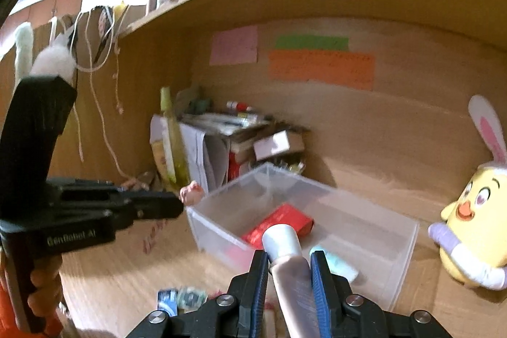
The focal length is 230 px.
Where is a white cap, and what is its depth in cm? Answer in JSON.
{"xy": [279, 239], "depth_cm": 12.3}
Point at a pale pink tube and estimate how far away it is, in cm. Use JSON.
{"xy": [291, 273], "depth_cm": 10.7}
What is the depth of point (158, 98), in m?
0.449
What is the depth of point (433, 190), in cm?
34.5
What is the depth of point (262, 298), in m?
0.088
